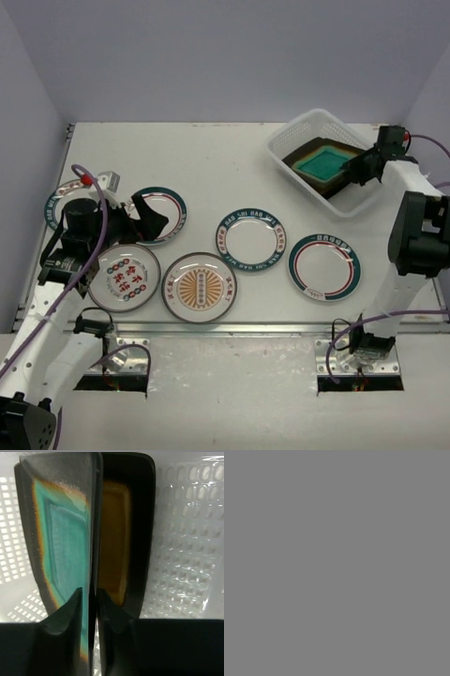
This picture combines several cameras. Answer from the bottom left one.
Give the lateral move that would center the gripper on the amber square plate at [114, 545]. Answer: About 3.0 cm to the right.
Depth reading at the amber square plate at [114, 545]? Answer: It's 21.2 cm away.
